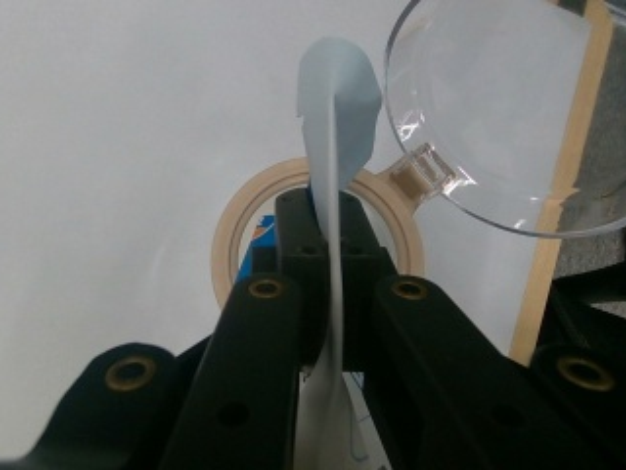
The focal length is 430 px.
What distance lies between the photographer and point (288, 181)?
0.513ft

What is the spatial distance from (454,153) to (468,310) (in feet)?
0.483

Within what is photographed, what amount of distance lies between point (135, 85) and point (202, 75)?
0.040m

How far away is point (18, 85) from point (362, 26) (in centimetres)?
21.3

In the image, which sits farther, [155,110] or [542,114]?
[542,114]

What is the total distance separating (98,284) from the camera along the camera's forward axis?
0.749 ft

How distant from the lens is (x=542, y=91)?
295 millimetres

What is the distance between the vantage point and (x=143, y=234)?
0.775ft

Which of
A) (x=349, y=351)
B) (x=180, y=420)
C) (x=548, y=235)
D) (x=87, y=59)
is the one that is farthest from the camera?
(x=87, y=59)

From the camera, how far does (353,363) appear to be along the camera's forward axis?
0.289ft

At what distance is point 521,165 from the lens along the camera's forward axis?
0.283m

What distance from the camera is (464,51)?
0.288 meters

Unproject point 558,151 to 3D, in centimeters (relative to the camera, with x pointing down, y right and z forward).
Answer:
(-5.5, 16.3, 29.2)

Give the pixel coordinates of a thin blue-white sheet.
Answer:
(339, 118)

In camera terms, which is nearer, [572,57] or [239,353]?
[239,353]

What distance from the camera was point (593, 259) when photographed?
1.037 meters

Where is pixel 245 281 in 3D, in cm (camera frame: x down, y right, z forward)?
(0.9, -1.3, 8.1)

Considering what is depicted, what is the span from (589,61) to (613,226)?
25.3 cm
